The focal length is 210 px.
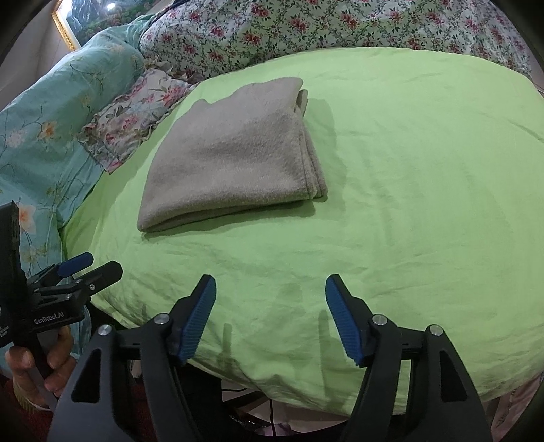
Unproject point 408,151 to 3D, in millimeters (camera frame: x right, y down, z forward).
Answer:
(155, -81, 187)

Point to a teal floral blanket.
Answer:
(44, 119)

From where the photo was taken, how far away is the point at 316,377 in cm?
11.7

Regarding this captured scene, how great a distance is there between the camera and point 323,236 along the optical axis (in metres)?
0.174

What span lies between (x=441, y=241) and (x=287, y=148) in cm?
16.3

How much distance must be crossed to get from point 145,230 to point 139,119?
501 millimetres

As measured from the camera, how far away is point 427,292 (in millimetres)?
116

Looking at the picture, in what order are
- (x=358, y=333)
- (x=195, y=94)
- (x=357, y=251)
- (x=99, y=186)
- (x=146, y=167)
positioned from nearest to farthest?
1. (x=358, y=333)
2. (x=357, y=251)
3. (x=146, y=167)
4. (x=99, y=186)
5. (x=195, y=94)

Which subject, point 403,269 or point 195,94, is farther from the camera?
point 195,94

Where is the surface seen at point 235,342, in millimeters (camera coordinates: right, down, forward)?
(-28, 98, 151)

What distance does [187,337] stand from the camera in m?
0.071

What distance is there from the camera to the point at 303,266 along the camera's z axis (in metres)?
0.166

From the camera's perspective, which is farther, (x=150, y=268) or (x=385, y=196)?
(x=150, y=268)

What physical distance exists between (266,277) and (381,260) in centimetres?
9.5

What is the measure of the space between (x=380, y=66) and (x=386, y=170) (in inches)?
13.20

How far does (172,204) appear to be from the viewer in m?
0.213

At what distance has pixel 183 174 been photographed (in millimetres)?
230

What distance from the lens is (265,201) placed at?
0.188 meters
